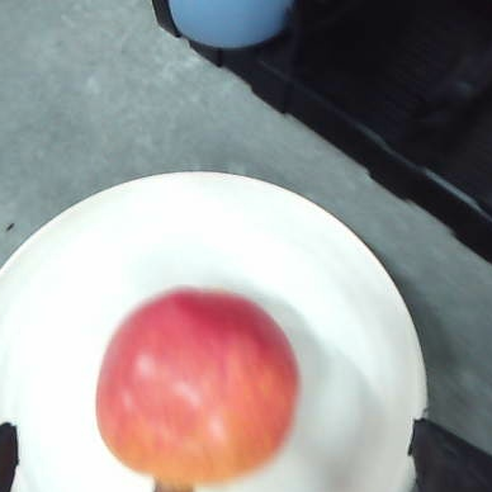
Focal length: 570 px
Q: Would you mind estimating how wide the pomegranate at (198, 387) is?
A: 8 cm.
